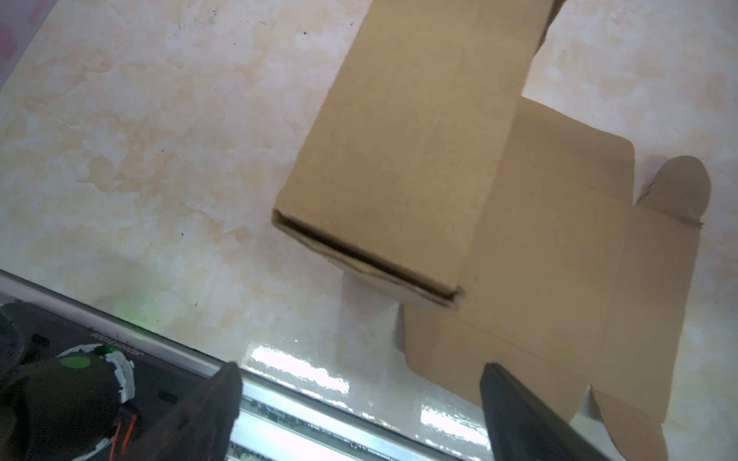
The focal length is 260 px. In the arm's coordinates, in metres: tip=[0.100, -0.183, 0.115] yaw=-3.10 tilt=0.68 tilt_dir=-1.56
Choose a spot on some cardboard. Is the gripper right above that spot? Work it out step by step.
Cardboard: pixel (383, 196)
Where the gripper would land: (358, 329)
Error right in the picture ≈ 0.004 m
Error up in the picture ≈ 0.051 m
Picture right, in the arm's axes = (cos(yaw), sin(yaw)) = (cos(-3.10), sin(-3.10)) = (-0.999, -0.042)
Picture up, in the arm's axes = (-sin(yaw), cos(yaw)) = (0.042, -0.999)
Move = error right * picture right + error up * picture up = 0.004 * (-0.999, -0.042) + 0.051 * (0.042, -0.999) = (-0.002, -0.051) m
Goal = tip + move = (0.100, -0.183) + (-0.002, -0.051) = (0.098, -0.234) m
Length of the move = sqrt((-0.002)^2 + (-0.051)^2) = 0.051 m
Lined up (within 0.02 m)? 0.051 >= 0.02, so no
